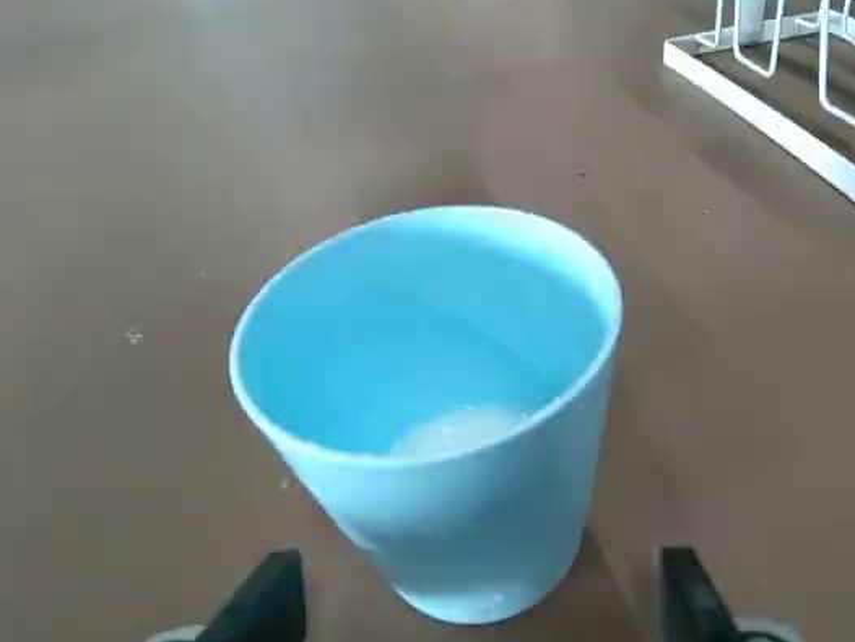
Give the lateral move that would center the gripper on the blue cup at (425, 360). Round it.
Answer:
Left 2 centimeters
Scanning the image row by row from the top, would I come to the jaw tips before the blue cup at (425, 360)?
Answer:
No
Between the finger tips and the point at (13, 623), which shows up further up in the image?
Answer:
The finger tips
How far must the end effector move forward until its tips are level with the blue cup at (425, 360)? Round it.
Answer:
Roughly 2 centimeters
